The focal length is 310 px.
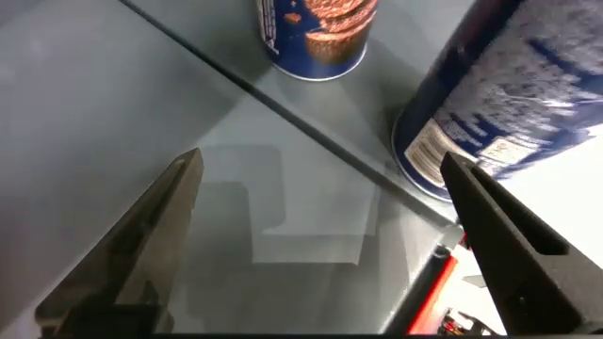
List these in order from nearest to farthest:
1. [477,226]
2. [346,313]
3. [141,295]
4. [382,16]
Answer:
[141,295]
[477,226]
[346,313]
[382,16]

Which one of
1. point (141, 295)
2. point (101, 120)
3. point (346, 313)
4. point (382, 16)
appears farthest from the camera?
point (382, 16)

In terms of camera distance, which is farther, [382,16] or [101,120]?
[382,16]

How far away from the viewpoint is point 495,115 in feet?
0.34

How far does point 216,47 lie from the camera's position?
0.671 ft

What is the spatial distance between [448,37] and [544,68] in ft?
0.51

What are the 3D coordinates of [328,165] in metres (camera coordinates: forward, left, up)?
(0.177, -0.016, 0.006)

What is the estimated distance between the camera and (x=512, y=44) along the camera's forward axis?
8.5 cm

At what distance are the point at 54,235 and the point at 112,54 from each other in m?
0.12

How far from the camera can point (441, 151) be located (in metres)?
0.13

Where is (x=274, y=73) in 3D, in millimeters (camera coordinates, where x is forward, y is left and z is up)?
(199, 16, 65)

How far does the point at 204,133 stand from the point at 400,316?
0.14 meters

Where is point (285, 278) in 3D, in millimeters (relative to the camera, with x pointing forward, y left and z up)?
(155, 8, -50)

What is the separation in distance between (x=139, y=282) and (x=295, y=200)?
0.329 feet

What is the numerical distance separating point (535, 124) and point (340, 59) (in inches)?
4.52

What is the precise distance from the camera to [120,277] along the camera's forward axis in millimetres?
72

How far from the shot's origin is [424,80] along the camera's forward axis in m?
0.14

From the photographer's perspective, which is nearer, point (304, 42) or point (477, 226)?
point (477, 226)

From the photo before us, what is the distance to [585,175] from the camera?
0.19 m

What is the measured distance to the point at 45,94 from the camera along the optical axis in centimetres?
18.6

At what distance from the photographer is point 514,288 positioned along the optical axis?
86mm

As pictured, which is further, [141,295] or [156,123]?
[156,123]

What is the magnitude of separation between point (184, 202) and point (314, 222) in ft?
0.25
